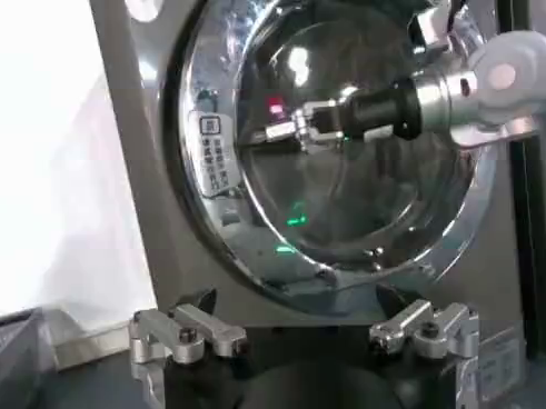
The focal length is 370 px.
Prompt: how far away is the spot at pixel (165, 253) from the camera in this shot
(1) 515 mm (2) 256 mm
Response: (1) 515 mm

Prompt: Work out how far the spot at pixel (543, 138) is from the camera's viewpoint.
(1) 704 mm (2) 1059 mm
Response: (1) 704 mm

Prompt: Find the distance between the spot at pixel (509, 379) and the camera.
(1) 343 mm (2) 701 mm
Response: (2) 701 mm

